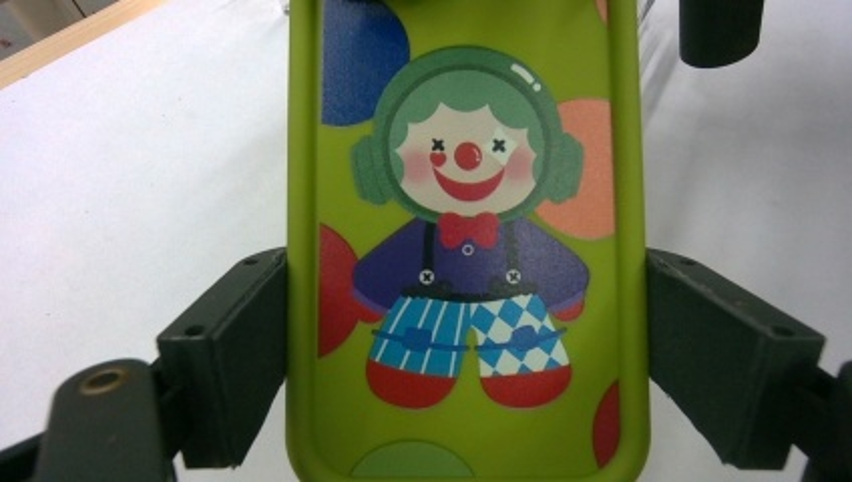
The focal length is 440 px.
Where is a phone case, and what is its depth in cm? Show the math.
Location: (469, 366)
Endpoints: (288, 241), (644, 241)
Size in the image = 644 − 288 = 356 px
Physical size ≈ 6.8 cm
Distance = focal length × physical size ÷ size in the image = 440 × 6.8 ÷ 356 = 8.4 cm
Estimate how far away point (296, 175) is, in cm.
8.3
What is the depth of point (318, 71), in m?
0.085
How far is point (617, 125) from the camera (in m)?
0.084
